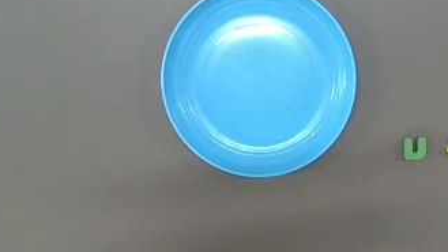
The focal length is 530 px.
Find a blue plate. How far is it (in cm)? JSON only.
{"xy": [259, 63], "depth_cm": 55.0}
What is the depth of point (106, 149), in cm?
57.1
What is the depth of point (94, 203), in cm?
58.1
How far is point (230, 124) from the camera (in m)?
0.559
